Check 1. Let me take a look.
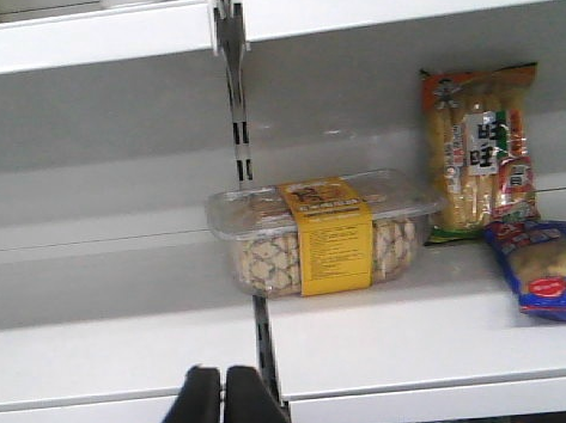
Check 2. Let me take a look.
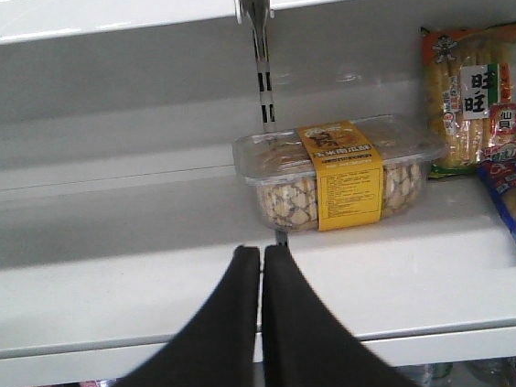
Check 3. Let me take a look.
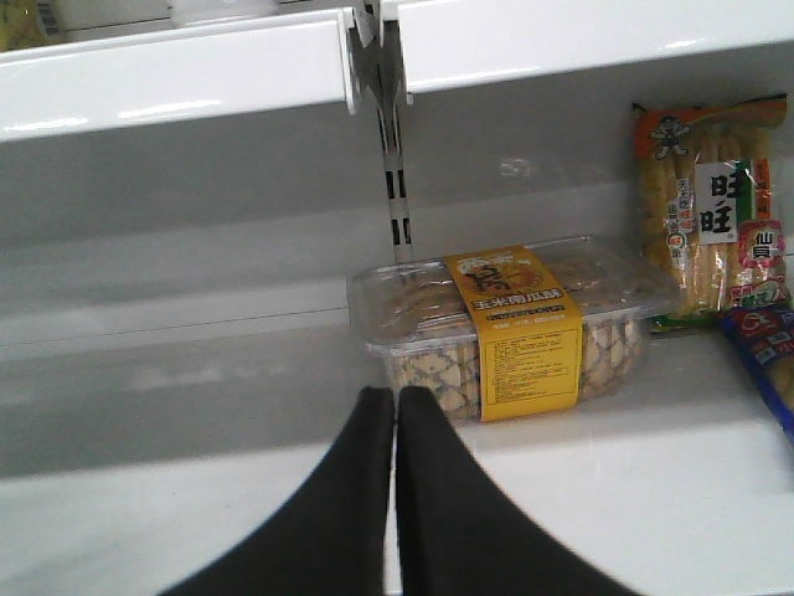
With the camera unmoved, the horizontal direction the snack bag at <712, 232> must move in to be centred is left.
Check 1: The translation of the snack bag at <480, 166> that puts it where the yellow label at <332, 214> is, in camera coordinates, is 7.4 inches left, 2.5 inches down and 4.1 inches back.
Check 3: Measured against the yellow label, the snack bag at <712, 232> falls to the right in the image.
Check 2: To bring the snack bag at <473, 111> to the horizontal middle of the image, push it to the left.
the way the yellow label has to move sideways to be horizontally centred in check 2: left.
